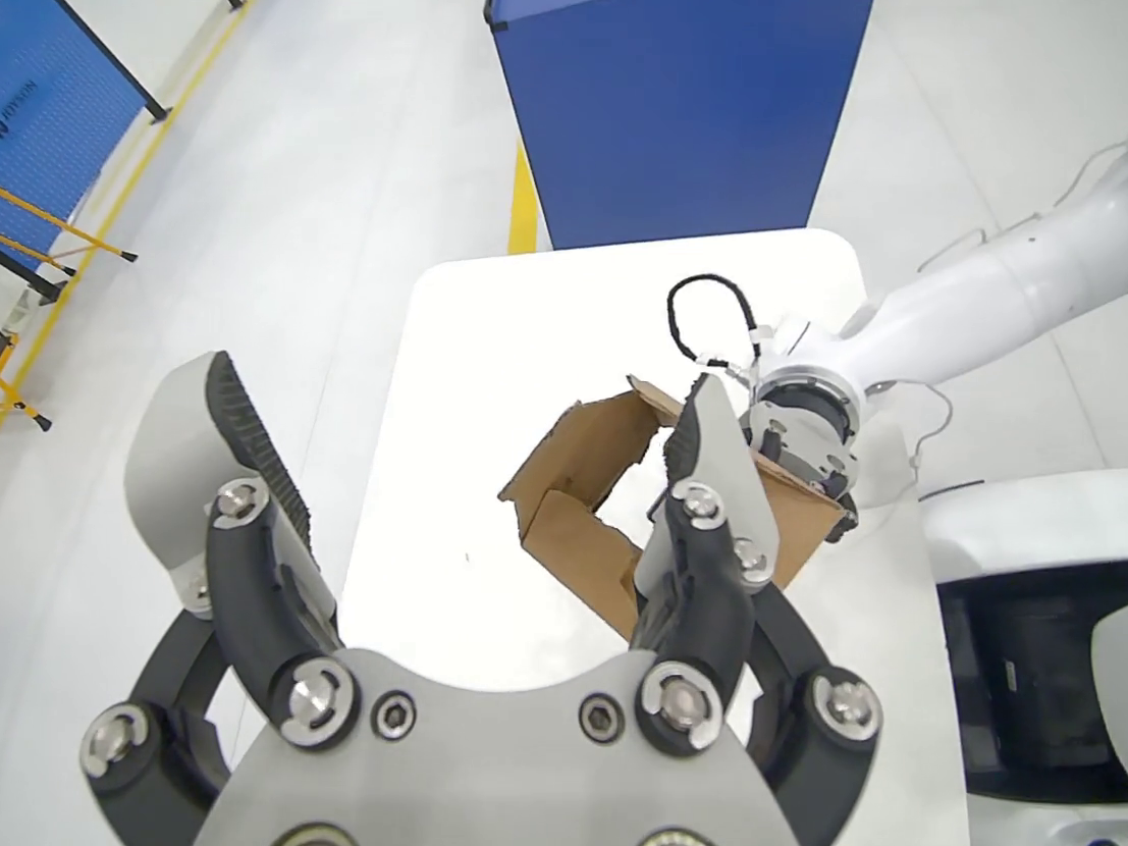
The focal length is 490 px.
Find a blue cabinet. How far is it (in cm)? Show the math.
Location: (677, 82)
Edges: (516, 116), (865, 27)
Apparent size = sqrt((865 - 516)^2 + (116 - 27)^2) = 360 px
Actual size ≈ 61.7 cm
Distance = focal length * actual size / apparent size = 490 * 61.7 / 360 = 84.0 cm
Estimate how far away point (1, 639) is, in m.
1.516
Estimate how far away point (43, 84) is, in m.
2.375
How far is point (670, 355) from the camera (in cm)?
59.0
